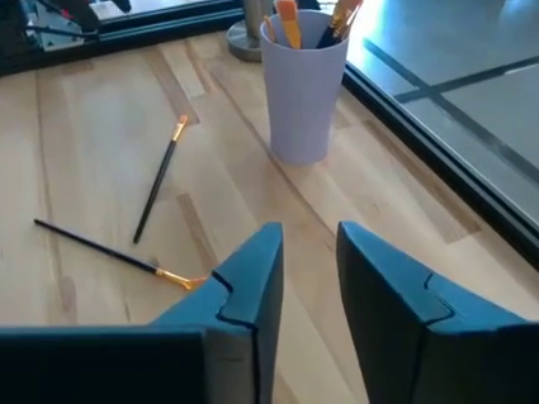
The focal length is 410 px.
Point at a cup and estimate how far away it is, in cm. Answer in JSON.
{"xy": [302, 70], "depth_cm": 33.5}
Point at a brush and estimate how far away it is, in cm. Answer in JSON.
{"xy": [285, 4], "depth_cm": 28.6}
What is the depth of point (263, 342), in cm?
6.7
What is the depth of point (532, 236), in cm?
33.5
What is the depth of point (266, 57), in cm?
34.8
